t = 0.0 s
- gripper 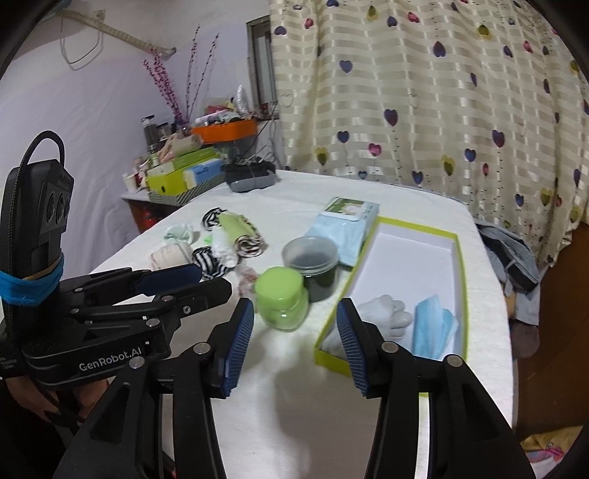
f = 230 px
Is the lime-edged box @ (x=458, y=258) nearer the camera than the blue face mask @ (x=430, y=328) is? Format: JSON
{"result": false}
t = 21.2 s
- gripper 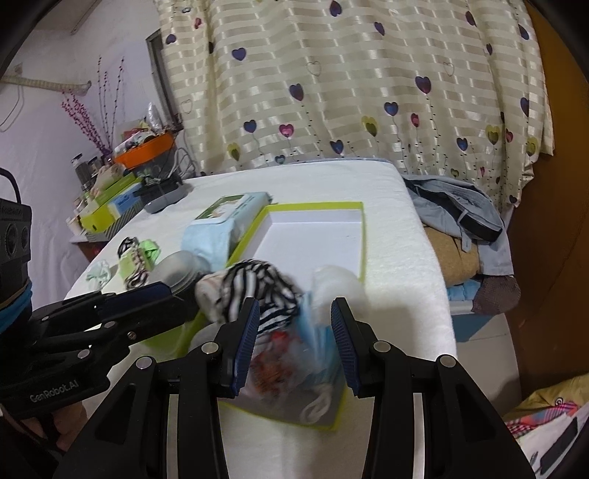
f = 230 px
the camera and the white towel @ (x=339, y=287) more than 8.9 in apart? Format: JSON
{"result": false}
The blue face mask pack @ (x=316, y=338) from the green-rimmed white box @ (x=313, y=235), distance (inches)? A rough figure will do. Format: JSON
{"result_in": 7}
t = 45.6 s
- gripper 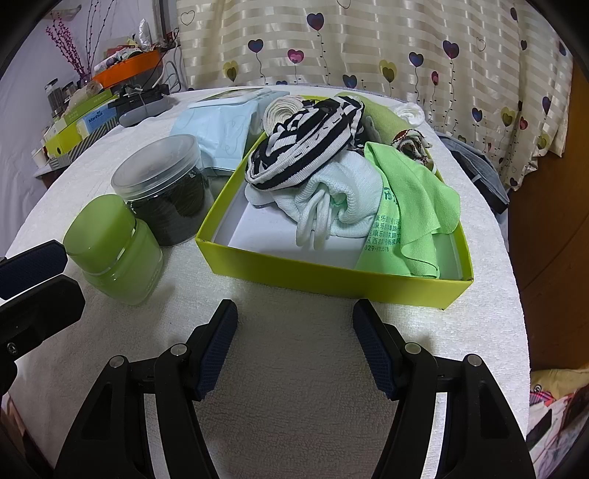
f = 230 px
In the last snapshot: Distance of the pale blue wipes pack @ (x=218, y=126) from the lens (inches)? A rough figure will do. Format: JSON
{"result_in": 6}
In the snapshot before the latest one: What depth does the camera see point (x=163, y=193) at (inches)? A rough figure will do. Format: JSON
{"result_in": 22}
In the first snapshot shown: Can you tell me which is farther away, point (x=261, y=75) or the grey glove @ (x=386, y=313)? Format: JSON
{"result": "point (x=261, y=75)"}
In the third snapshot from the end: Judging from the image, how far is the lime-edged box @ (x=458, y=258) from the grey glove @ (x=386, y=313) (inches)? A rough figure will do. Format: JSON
{"result_in": 8}
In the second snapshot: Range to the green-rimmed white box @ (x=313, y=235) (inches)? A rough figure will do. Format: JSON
{"result_in": 13}
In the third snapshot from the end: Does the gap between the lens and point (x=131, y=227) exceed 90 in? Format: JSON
{"result": false}
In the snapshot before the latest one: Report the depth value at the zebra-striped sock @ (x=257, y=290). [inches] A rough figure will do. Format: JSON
{"result_in": 7}
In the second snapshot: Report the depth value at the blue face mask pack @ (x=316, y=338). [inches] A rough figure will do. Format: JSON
{"result_in": 6}
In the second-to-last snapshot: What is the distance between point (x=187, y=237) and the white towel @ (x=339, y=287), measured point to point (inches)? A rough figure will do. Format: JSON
{"result_in": 8}
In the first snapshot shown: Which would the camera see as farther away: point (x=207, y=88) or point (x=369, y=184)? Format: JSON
{"result": "point (x=207, y=88)"}
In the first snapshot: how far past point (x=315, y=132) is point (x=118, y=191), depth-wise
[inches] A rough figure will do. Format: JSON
{"result_in": 8}
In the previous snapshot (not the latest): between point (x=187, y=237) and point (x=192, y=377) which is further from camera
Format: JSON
{"result": "point (x=187, y=237)"}
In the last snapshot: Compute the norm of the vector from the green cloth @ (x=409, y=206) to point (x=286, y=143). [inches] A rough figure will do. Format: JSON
{"result_in": 3}
